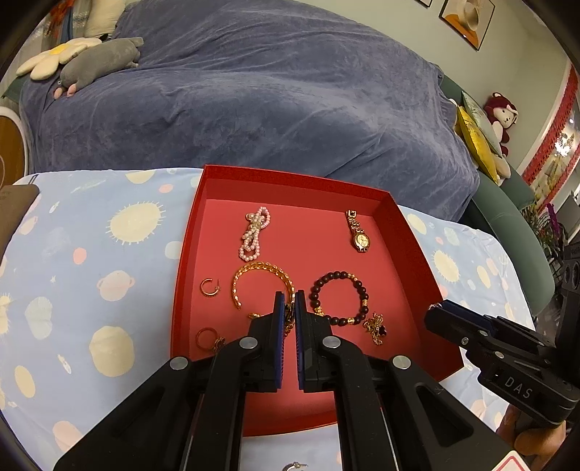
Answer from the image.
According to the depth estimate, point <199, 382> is 6.4 centimeters from the camera.
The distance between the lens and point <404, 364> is 6.1 centimeters.
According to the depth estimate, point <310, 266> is 23.5 centimeters from the camera.
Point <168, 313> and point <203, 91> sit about 66.3 centimeters from each other.
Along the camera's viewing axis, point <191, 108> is 53.6 centimeters out.
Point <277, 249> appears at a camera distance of 23.6 centimeters.
